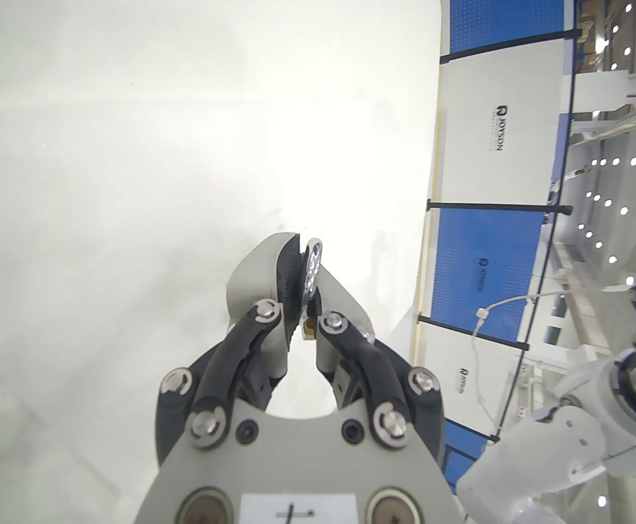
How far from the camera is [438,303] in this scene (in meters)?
3.24

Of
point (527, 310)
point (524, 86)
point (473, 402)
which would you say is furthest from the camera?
point (473, 402)

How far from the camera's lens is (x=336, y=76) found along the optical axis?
0.677 feet

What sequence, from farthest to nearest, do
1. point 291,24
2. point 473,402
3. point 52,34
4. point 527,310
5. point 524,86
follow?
1. point 473,402
2. point 527,310
3. point 524,86
4. point 291,24
5. point 52,34

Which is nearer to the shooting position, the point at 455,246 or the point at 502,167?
the point at 502,167

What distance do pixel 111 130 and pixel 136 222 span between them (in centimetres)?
4.0

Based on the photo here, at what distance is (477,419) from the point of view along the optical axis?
3.42m

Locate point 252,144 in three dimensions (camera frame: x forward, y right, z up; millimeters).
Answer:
(155, -41, 74)

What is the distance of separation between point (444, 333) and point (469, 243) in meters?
1.30

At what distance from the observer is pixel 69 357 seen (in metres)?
0.10

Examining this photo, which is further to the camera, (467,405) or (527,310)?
(467,405)

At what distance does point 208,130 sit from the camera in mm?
130

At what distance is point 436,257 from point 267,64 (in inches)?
128.01

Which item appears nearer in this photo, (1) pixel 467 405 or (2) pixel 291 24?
(2) pixel 291 24

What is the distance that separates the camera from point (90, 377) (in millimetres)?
107

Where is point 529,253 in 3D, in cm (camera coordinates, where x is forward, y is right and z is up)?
(243.4, 205.6, 8.0)

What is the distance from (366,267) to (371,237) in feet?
0.13

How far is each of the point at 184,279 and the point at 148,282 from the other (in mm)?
19

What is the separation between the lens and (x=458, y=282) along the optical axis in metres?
2.96

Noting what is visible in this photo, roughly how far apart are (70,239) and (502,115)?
3078mm

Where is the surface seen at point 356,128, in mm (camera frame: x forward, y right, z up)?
(247, 39, 133)

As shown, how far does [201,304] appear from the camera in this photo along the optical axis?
0.15 meters

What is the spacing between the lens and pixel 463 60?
2249 mm
